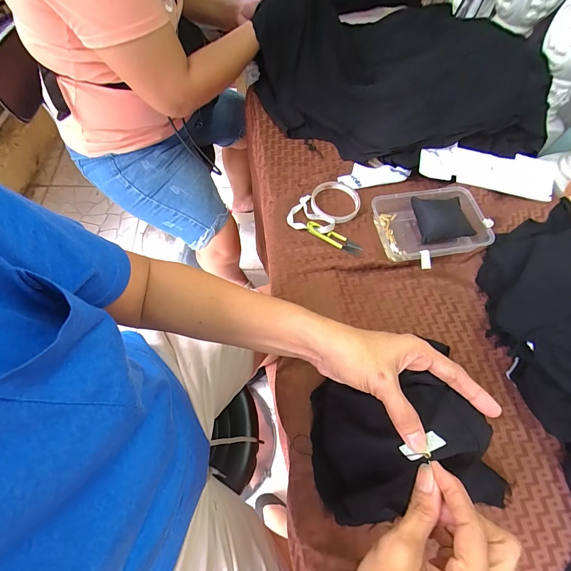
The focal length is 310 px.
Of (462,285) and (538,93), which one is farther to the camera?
(538,93)

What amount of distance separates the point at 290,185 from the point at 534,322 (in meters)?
0.41

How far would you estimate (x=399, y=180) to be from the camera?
1.887 feet

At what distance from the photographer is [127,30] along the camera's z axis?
461 mm

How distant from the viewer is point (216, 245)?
76.3 cm

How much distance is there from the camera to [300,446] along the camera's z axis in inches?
15.55

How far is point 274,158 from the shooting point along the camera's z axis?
0.58 m

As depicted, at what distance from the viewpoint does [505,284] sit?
43.3 cm

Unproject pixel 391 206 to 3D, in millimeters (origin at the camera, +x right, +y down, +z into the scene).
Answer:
(184, -137, 538)

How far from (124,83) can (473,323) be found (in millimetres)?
714

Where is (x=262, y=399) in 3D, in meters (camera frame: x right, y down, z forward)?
(-0.076, 0.375, 1.024)

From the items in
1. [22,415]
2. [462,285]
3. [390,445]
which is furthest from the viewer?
[462,285]

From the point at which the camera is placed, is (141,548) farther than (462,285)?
No

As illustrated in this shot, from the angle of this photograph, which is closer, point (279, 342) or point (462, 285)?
point (279, 342)

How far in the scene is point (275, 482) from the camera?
91.3 centimetres

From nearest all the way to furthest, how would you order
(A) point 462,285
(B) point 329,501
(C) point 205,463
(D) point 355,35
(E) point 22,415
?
(E) point 22,415
(B) point 329,501
(C) point 205,463
(A) point 462,285
(D) point 355,35

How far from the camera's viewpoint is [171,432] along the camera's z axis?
0.35 m

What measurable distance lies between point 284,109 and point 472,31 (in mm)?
394

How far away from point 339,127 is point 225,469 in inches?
26.58

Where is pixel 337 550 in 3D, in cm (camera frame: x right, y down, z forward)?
(5.8, 29.8, 34.9)

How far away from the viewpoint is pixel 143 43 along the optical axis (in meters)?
0.48

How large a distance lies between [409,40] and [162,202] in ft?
2.17

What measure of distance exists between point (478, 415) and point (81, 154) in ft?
2.84
